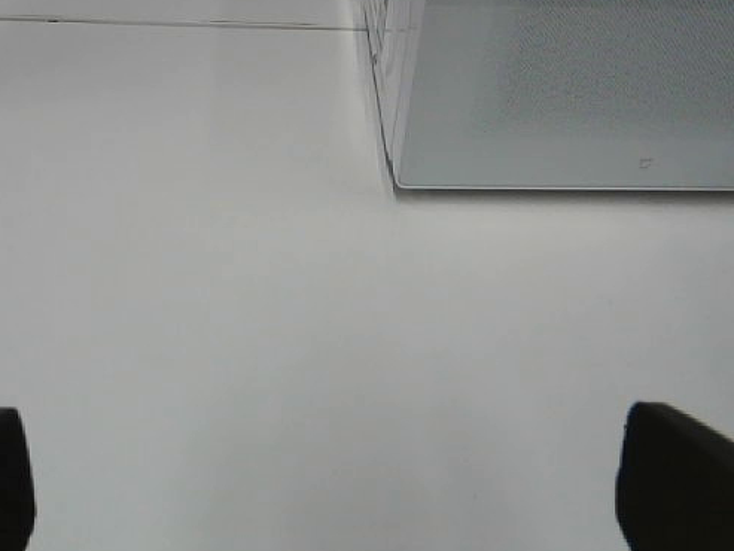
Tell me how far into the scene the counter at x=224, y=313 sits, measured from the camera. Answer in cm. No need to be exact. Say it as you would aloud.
forty-five centimetres
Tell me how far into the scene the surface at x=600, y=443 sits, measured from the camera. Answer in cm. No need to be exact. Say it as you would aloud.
forty centimetres
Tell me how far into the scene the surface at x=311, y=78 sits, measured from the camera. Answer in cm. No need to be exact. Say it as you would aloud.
sixty-two centimetres
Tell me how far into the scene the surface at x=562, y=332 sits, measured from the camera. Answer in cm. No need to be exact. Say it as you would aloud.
forty-five centimetres
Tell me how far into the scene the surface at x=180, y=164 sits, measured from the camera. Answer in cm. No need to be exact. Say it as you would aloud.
fifty-four centimetres
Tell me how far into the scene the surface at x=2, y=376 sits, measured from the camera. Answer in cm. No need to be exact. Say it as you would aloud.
forty centimetres
